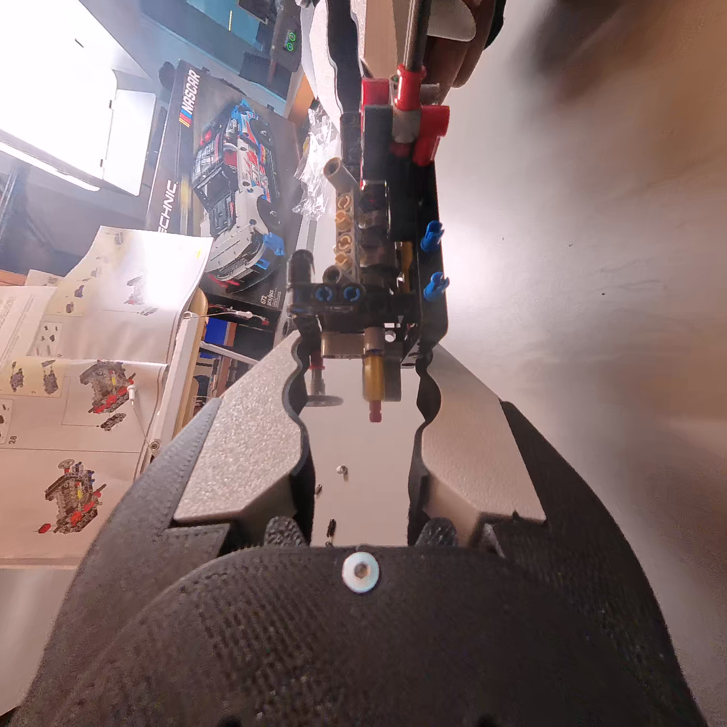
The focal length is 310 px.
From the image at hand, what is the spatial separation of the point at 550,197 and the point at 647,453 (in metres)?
0.129

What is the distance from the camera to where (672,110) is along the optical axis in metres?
0.120

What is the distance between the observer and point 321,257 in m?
0.483

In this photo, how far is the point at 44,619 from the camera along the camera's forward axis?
10.336 ft

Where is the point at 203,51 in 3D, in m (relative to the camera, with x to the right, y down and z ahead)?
(-1.932, -3.774, 3.692)

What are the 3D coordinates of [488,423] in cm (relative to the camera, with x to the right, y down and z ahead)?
(3.5, 1.7, 8.4)

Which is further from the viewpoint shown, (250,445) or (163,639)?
(250,445)

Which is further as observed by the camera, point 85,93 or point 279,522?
point 85,93

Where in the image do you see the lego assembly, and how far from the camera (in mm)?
(377,244), 103 mm

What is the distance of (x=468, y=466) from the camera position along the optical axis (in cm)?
7.2

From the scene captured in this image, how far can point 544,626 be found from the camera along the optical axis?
44 millimetres

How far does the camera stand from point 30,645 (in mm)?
3072

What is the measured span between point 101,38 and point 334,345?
70.9 cm

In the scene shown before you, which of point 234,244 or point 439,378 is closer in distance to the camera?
point 439,378

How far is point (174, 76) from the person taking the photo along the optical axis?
1.740 ft

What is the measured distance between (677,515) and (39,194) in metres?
0.895

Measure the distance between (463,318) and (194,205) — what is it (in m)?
0.584

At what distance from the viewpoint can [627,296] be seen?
4.80 inches
